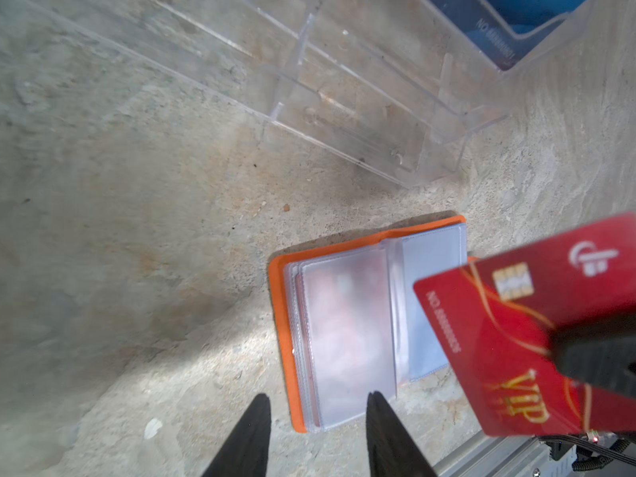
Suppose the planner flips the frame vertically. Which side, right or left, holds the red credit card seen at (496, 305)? right
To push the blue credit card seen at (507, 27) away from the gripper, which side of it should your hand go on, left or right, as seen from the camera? left
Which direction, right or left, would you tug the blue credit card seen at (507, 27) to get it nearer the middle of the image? left
